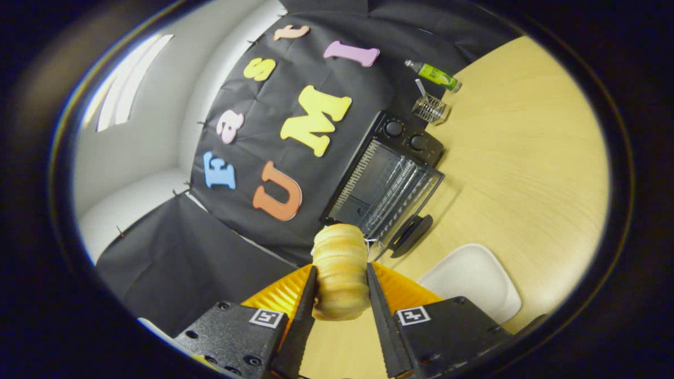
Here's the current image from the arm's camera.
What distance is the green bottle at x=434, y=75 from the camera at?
15.7 in.
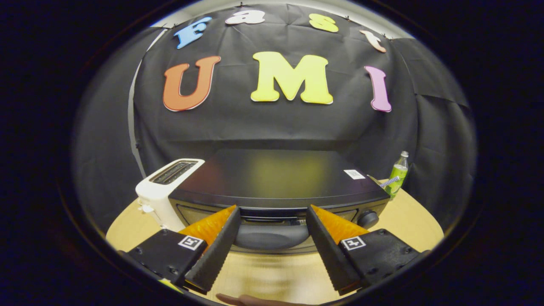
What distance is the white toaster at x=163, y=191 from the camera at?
7.4 in.
